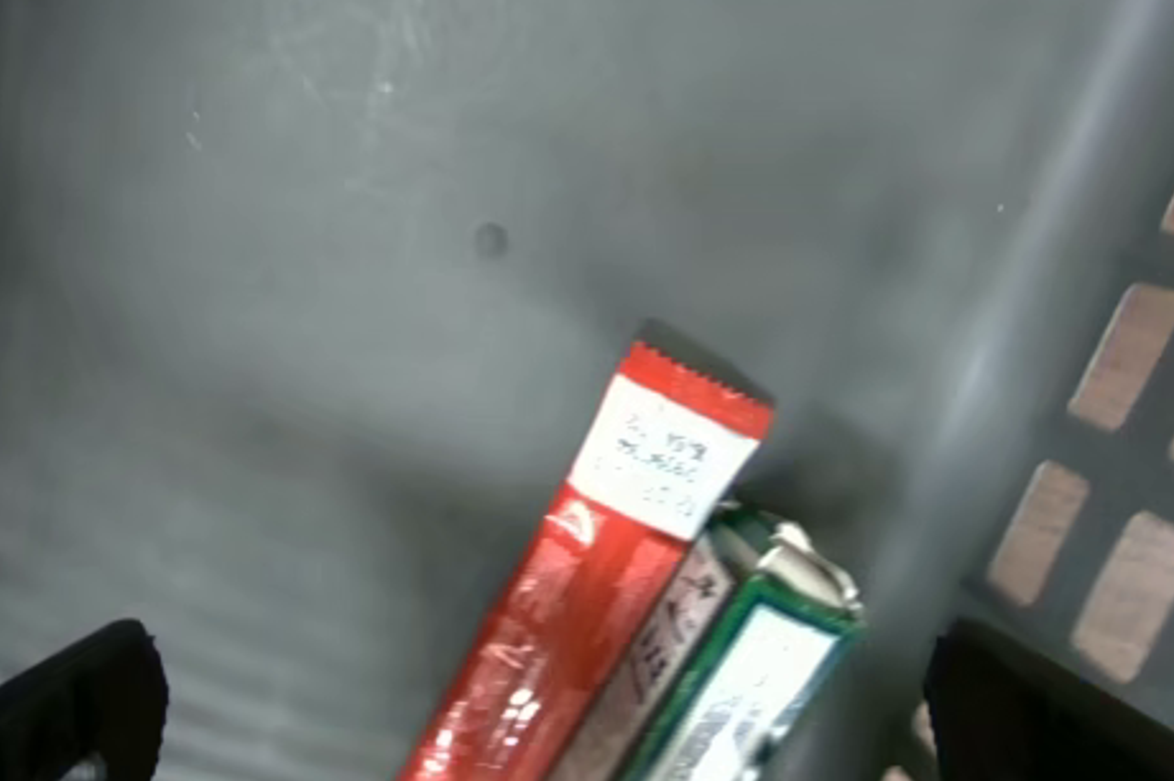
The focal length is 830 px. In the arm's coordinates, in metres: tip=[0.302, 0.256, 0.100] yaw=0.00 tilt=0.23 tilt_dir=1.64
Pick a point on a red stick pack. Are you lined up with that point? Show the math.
Red stick pack: pixel (682, 422)
Where the gripper would land: (552, 440)
Gap right in the image ≈ 0.027 m
Gap up in the image ≈ 0.006 m
Image right, in the arm's axes = (cos(yaw), sin(yaw)) = (cos(0.00), sin(0.00)) = (1.000, 0.000)
Image up, in the arm's axes = (-sin(yaw), cos(yaw)) = (0.000, 1.000)
Move = gap right × image right + gap up × image up = 0.027 × (1.000, 0.000) + 0.006 × (0.000, 1.000) = (0.027, 0.006) m
New position = tip + move = (0.302, 0.256) + (0.027, 0.006) = (0.329, 0.262) m
Distance to move = √(0.027² + 0.006²) = 0.028 m
Lined up (within 0.02 m)? 0.028 ≥ 0.02, so no
